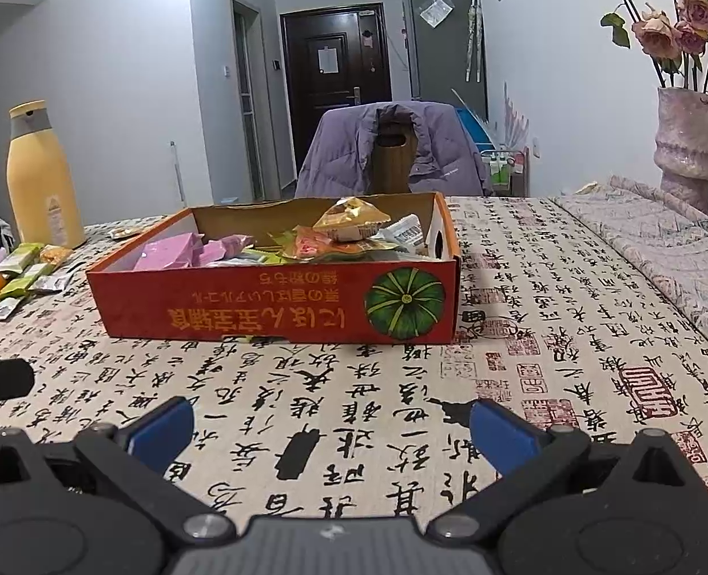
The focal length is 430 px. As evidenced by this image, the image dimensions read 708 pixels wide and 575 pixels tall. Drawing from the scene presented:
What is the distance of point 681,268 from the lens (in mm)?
405

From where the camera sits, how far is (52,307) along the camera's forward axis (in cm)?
44.7

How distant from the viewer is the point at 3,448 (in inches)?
2.38

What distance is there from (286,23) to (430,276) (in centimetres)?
499.0

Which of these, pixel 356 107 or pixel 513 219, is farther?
pixel 356 107

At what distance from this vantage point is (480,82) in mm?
2779

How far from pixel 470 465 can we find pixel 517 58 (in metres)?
2.280

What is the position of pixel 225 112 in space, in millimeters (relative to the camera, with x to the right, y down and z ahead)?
(-1002, -1388, 3057)

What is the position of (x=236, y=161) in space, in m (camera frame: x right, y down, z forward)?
(-0.959, -1.046, 3.317)

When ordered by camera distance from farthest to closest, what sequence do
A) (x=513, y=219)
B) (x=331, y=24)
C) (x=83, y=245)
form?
(x=331, y=24)
(x=83, y=245)
(x=513, y=219)

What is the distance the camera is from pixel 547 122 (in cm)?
160.9

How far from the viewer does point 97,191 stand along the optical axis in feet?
9.437

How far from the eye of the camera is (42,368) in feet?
1.049

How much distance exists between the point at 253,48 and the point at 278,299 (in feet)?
13.867

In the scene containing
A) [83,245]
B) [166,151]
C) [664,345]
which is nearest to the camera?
[664,345]

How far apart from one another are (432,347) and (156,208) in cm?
308.0

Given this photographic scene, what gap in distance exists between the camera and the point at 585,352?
0.294 metres

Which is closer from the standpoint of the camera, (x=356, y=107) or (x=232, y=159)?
(x=356, y=107)

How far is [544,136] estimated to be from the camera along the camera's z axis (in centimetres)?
167.3

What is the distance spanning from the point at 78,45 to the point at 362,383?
3.575 meters

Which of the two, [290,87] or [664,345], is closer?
[664,345]

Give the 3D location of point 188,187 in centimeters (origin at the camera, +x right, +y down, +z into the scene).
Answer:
(-118.1, -72.6, 284.3)

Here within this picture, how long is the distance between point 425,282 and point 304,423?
0.424 ft
